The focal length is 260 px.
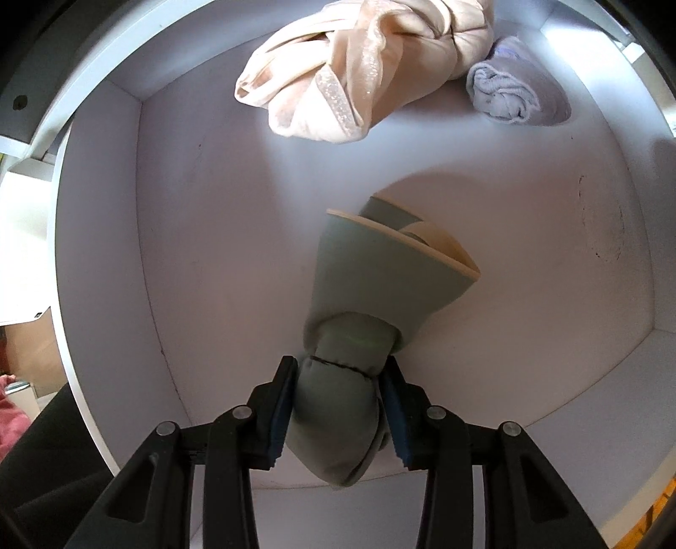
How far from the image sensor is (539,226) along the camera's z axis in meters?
0.110

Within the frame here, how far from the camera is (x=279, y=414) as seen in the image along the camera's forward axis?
0.081 meters

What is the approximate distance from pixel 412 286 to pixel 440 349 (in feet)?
0.178

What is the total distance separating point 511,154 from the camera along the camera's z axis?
4.25 inches

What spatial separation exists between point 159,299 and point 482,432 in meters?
0.184

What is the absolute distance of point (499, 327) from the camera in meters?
0.118

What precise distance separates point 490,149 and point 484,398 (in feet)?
0.465

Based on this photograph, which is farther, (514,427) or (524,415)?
(524,415)

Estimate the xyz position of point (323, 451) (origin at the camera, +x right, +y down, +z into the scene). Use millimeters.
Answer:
(-6, 64, 93)

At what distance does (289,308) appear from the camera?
129 millimetres

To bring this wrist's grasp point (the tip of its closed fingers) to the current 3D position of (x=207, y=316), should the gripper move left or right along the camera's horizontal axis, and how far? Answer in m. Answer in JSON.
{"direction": "left", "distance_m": 0.074}

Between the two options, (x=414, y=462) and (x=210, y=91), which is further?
(x=210, y=91)

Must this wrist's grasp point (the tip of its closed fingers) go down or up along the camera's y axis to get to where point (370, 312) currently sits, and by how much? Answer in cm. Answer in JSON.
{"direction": "up", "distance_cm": 2.9}

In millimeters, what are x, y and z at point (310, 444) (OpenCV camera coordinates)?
(-11, 62, 95)

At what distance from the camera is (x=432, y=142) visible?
0.113 meters

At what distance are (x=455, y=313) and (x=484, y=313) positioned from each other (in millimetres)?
17

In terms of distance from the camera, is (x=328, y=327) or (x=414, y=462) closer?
(x=414, y=462)

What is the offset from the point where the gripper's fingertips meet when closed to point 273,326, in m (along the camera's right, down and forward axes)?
(-0.033, -0.019, 0.000)

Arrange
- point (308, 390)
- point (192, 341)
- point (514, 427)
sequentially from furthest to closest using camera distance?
point (192, 341), point (308, 390), point (514, 427)

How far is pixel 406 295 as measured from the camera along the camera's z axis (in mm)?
89

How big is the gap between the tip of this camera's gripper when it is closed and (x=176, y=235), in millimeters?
121

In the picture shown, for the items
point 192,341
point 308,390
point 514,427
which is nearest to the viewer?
point 514,427

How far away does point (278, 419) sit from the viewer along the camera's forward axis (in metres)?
0.079

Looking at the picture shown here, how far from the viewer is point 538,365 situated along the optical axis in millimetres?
117

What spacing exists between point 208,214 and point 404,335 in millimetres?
121

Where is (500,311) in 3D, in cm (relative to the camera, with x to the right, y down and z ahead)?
(8.7, 0.8, 11.8)

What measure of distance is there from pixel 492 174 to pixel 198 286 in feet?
0.580
